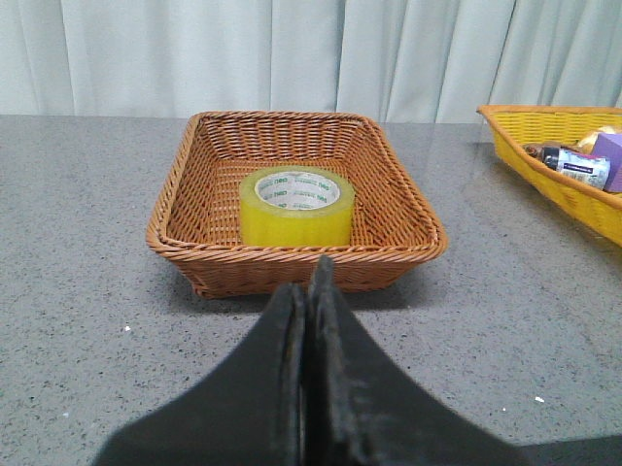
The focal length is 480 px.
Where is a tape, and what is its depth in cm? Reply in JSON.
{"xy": [282, 211], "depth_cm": 41.8}
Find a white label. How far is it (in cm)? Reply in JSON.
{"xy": [286, 189], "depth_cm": 49.3}
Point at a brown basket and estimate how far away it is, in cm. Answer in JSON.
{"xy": [192, 230], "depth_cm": 45.6}
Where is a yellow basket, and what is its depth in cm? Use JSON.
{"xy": [517, 125], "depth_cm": 73.9}
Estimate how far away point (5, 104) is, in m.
0.762
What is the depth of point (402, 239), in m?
0.444
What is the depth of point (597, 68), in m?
0.890
